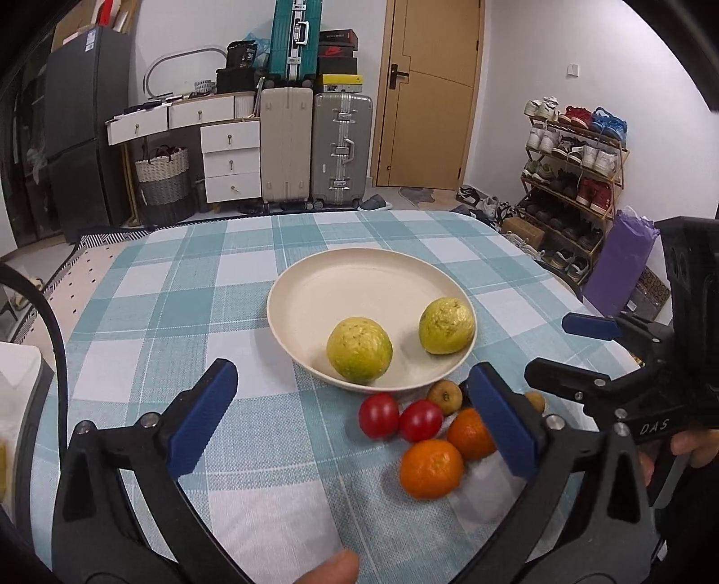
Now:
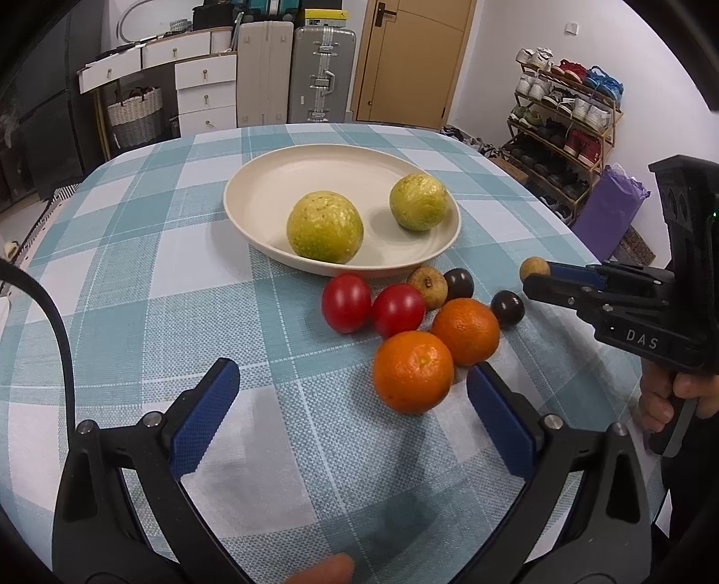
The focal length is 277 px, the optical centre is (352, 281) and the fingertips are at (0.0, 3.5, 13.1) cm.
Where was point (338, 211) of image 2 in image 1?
[371, 339]
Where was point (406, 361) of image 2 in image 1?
[425, 466]
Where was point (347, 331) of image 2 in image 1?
[379, 439]
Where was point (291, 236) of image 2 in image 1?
[332, 358]
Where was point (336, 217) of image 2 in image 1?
[370, 344]
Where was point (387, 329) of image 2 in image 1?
[411, 437]
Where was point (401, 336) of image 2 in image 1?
[422, 444]
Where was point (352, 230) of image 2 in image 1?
[383, 353]
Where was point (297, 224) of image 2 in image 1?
[337, 349]
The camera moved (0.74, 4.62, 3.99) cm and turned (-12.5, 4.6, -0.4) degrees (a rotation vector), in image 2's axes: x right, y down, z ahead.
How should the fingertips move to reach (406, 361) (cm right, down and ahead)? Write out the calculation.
Match in image 1: (425, 466)
Lens distortion: too large to triangulate
Estimated depth ≈ 13.2 cm
Right of the camera ≈ 2.7 cm
Down from the camera ≈ 4.0 cm
Offset = (right, down, depth) - fingertips = (2.7, 4.0, 13.2) - (0.0, 3.5, 13.1) = (2.7, 0.5, 0.1) cm
Would closing now pinch that exact spot? maybe
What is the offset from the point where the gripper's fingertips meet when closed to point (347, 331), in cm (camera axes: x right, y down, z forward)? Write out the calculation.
Match in image 1: (379, 439)
Lens distortion: too large to triangulate
Estimated depth ≈ 16.9 cm
Right of the camera = (x - centre x) * depth / focal length = (347 - 352) * 16.9 / 277 = -0.3 cm
Down from the camera = (y - centre y) * depth / focal length = (331 - 281) * 16.9 / 277 = 3.1 cm
Offset = (right, down, depth) - fingertips = (-0.3, 3.1, 16.9) - (0.0, 3.5, 13.1) = (-0.3, -0.4, 3.8) cm
Would closing now pinch that exact spot? no
